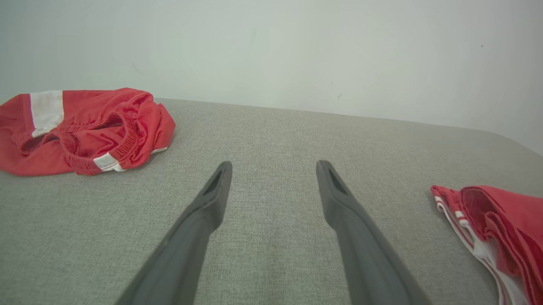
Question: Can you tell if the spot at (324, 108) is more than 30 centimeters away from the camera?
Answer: Yes.

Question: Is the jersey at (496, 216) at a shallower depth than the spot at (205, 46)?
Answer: Yes.

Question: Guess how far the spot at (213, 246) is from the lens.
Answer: Around 18.1 centimeters.

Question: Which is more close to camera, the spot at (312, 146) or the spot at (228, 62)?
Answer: The spot at (312, 146).

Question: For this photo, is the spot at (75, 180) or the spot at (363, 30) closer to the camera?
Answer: The spot at (75, 180).

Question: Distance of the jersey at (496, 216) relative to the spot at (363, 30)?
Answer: Around 52.4 centimeters.

